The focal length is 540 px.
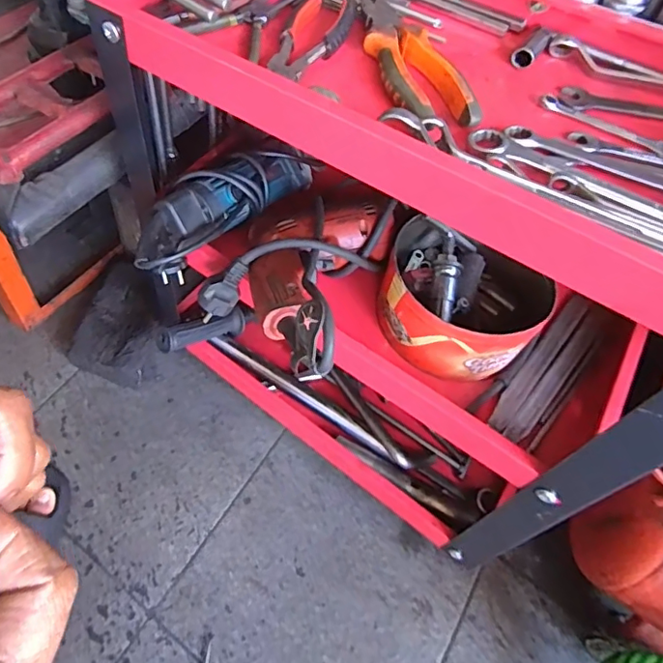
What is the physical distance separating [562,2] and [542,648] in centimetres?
69.3

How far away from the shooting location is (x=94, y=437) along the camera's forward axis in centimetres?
74.4

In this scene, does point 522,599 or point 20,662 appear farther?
point 522,599

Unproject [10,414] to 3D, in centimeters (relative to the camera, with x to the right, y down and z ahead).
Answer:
(-12.6, 2.9, 20.8)

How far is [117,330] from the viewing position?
769 mm

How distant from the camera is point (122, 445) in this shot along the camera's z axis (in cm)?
74.6

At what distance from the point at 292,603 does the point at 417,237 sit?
454 mm

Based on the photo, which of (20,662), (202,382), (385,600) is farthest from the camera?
(202,382)

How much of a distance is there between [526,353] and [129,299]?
0.562 metres

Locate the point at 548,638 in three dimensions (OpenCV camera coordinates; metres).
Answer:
(0.244, 0.340, 0.727)

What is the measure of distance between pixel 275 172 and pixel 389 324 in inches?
7.69

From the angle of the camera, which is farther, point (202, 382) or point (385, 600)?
point (202, 382)

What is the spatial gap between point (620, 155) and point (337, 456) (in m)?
0.470

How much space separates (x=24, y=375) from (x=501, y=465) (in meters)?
0.645

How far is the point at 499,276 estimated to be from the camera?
22.93 inches

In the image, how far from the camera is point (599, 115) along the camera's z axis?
401 mm

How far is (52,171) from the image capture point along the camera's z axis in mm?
491

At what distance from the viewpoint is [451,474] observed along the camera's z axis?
0.736 meters

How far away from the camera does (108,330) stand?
0.772 m

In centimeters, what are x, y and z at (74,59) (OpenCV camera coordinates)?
(-27.3, -29.1, 50.9)

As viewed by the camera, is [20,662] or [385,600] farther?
[385,600]

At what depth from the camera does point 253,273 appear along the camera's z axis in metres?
0.482

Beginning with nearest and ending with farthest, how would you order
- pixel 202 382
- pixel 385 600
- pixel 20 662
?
pixel 20 662, pixel 385 600, pixel 202 382
